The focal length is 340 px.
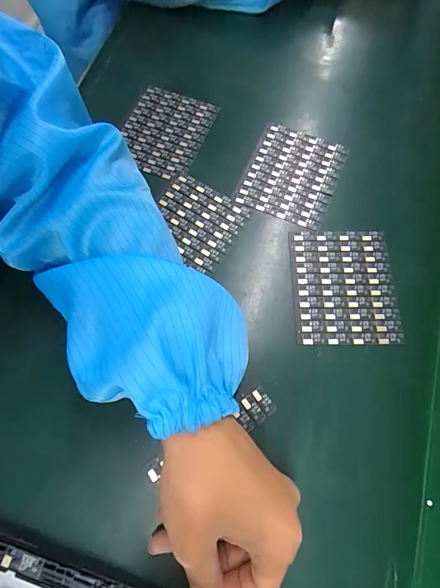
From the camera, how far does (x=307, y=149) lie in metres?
0.337

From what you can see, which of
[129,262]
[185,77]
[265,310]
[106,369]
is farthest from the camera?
[185,77]

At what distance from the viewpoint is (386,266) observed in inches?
11.54

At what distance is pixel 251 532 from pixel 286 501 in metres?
0.027

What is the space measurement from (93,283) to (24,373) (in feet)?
0.495

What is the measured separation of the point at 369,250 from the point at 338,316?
0.069 metres

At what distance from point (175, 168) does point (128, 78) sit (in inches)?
11.92

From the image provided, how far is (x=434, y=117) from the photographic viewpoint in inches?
14.92

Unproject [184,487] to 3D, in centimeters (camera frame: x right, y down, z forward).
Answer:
(-1.9, 10.0, 17.7)

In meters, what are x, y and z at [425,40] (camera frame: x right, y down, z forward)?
(0.260, -0.320, 0.430)

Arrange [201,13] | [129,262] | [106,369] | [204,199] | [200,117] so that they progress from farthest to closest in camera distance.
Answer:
[201,13] → [200,117] → [204,199] → [129,262] → [106,369]

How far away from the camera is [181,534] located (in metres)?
0.180

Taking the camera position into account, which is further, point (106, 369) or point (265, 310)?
point (265, 310)

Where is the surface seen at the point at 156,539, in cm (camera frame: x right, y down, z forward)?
(-4.0, 15.5, 21.5)

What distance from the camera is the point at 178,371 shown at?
0.602 feet

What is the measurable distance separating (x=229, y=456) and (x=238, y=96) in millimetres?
437

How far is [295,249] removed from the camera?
29.9 centimetres

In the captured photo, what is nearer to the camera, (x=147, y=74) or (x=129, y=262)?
(x=129, y=262)

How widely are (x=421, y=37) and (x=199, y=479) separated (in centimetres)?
55.8

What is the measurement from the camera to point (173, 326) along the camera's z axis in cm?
18.8

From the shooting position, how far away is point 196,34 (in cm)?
45.4

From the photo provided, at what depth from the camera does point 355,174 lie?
431mm

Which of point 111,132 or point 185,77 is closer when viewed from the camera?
point 111,132
